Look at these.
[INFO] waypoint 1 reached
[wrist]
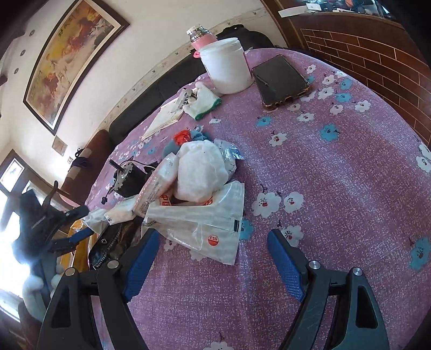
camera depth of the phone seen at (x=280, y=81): 20 cm
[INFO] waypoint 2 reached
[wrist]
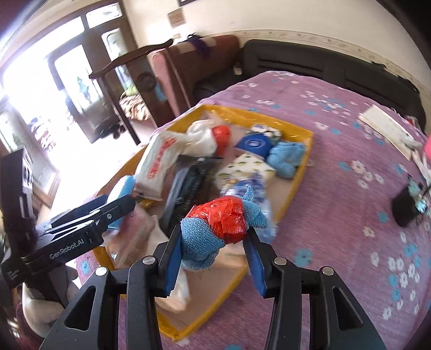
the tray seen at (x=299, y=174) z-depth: 17 cm
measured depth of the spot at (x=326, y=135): 25 cm
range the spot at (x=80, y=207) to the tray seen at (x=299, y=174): 28 cm
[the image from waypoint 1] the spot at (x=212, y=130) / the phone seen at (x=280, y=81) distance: 14 cm
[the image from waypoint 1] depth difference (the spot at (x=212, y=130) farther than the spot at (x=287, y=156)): 9 cm
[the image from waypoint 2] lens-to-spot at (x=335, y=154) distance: 23 cm
